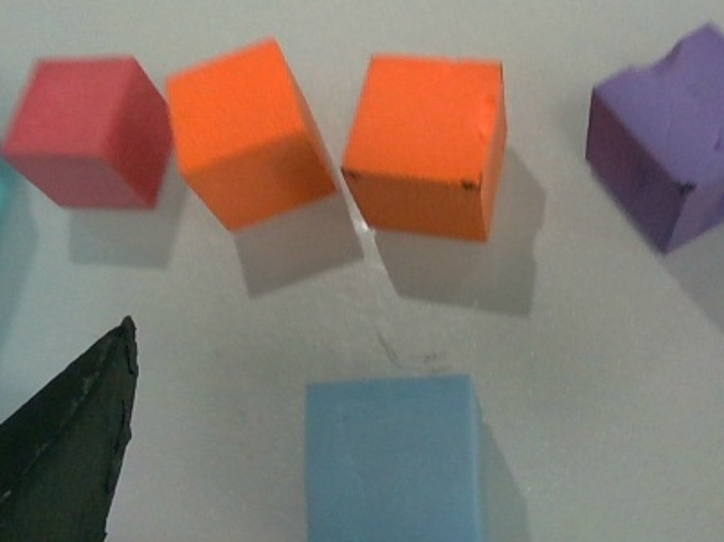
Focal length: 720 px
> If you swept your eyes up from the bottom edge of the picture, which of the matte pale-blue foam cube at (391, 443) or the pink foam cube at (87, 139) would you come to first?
The matte pale-blue foam cube
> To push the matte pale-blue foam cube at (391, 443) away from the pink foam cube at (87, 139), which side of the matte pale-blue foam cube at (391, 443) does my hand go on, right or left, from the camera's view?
Left
